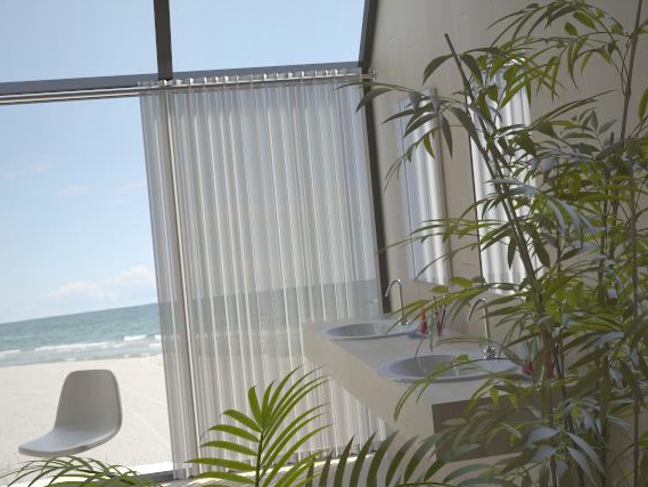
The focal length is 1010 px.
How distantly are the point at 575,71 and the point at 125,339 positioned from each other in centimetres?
1318

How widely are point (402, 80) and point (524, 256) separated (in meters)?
3.26

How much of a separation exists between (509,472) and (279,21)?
14188mm

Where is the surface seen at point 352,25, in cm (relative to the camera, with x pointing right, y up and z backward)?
(44, 334, -1538)

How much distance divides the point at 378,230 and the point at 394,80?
0.92 metres

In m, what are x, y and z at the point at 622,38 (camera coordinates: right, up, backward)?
(0.81, 0.55, -2.69)

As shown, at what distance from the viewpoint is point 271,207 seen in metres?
5.36

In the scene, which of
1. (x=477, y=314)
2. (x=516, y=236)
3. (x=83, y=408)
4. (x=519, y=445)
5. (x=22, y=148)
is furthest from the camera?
(x=22, y=148)

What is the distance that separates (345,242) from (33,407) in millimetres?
10981

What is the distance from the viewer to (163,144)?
529 centimetres

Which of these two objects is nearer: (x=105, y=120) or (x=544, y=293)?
(x=544, y=293)

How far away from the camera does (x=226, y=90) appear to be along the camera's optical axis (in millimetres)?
5286

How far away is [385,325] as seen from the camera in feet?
16.0

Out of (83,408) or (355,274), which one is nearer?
(83,408)

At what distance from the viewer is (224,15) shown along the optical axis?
50.6 ft

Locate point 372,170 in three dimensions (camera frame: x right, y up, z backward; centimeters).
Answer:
(27, 40, -556)

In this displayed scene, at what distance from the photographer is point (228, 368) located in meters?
5.32

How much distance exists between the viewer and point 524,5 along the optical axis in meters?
3.32

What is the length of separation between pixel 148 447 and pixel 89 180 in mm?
4154

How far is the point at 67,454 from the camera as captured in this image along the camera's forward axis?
4.63 meters

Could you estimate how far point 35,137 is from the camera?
49.7ft

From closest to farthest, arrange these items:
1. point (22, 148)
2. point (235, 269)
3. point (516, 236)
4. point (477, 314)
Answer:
point (516, 236), point (477, 314), point (235, 269), point (22, 148)

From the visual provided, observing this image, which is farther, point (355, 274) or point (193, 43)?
point (193, 43)
